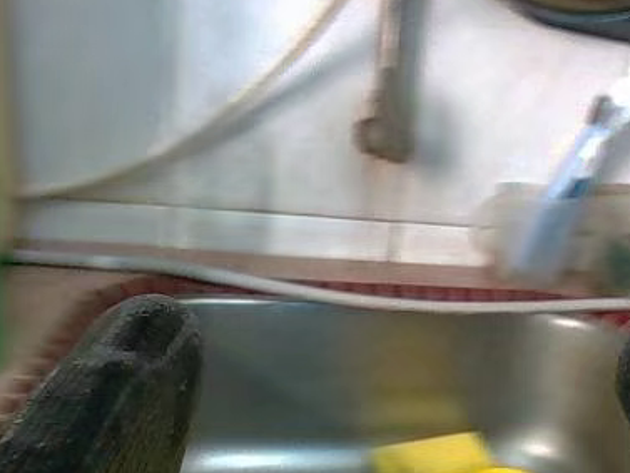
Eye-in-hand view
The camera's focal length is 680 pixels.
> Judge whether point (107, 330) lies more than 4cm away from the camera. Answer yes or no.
Yes.
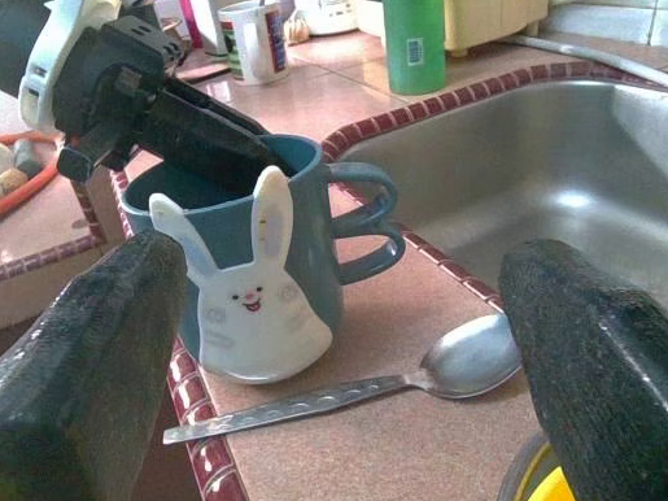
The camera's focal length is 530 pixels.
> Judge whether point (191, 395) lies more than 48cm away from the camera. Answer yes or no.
No.
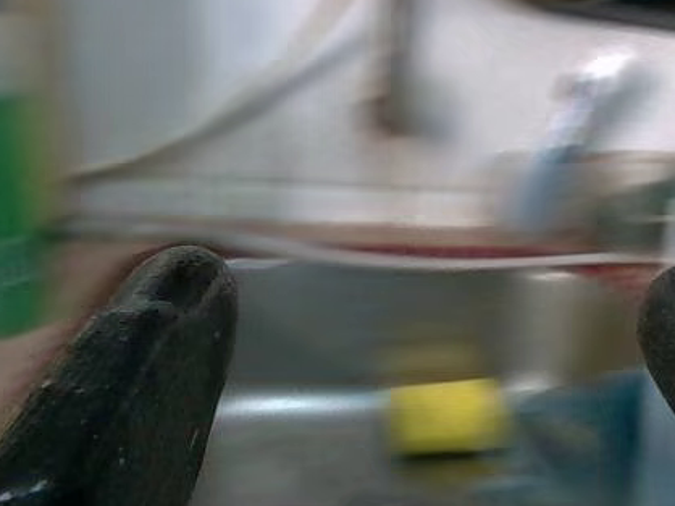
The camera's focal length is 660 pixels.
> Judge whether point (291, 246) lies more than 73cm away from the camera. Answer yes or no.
No.
